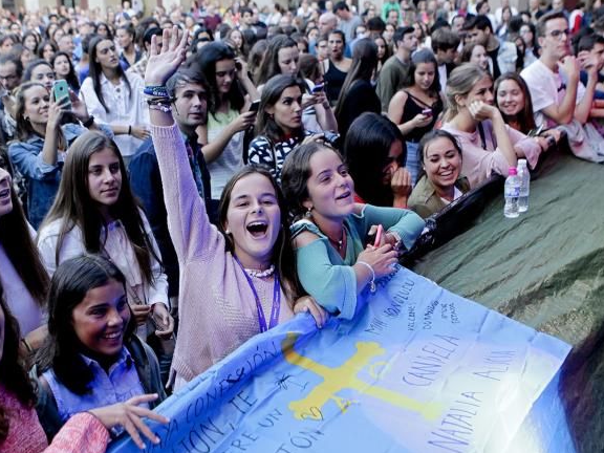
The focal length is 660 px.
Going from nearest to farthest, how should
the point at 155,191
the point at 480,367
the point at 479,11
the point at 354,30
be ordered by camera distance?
the point at 480,367 < the point at 155,191 < the point at 354,30 < the point at 479,11

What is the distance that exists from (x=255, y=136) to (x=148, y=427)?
2.49m

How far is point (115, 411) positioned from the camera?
1.61m

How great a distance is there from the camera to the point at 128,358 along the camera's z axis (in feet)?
7.32

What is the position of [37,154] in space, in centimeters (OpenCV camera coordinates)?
(-163, -44, 395)

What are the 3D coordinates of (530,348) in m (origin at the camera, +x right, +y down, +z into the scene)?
(0.76, 0.41, 2.29)

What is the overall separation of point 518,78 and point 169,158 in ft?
9.86

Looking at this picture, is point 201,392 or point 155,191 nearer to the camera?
point 201,392

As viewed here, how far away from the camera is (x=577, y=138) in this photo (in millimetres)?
4303

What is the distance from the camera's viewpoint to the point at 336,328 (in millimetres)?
2325

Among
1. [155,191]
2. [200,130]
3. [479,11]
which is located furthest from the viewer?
[479,11]

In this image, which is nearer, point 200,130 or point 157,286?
point 157,286

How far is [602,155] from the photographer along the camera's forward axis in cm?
425

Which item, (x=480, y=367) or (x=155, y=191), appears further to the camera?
(x=155, y=191)

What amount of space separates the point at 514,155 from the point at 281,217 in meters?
1.91

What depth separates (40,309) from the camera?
8.60 ft

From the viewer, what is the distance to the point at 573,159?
4.30 meters

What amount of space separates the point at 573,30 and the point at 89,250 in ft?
39.8

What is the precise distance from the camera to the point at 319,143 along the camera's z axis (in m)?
2.67

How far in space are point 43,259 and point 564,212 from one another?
8.07 ft

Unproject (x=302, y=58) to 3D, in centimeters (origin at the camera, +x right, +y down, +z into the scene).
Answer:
(0, -142, 553)

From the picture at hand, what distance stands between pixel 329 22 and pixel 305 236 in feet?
25.0

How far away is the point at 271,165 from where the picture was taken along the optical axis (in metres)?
3.76
